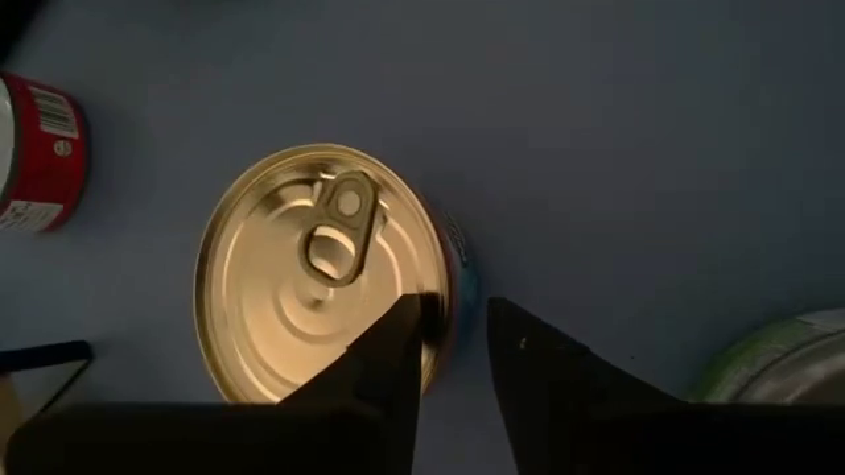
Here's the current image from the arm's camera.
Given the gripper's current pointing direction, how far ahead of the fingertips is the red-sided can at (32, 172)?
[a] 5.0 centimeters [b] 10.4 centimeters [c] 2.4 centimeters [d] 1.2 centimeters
[b] 10.4 centimeters

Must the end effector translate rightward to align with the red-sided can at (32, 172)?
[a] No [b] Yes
[a] No

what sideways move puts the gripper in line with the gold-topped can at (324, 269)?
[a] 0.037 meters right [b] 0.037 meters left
[b] 0.037 meters left

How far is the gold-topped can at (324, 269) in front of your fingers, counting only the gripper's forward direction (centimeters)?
0.6 centimeters

